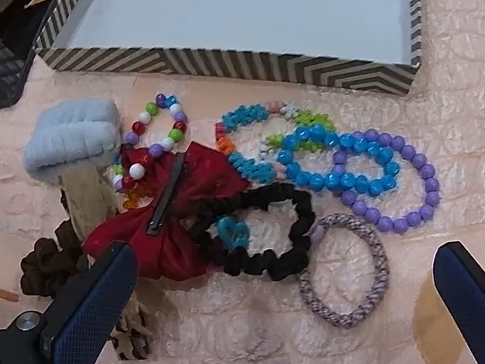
### Scanning the photo from the right edge inward, does the red bow show up earlier than the brown scrunchie located at (50, 263)?
yes

### From the camera's view, to catch the black scrunchie located at (237, 261) before it topples sideways into the brown scrunchie located at (50, 263), put the support on its left or right side?
left

### If a marble started at the red bow and rolled straight toward the right edge of the photo, would it cross the photo's centre line?
yes

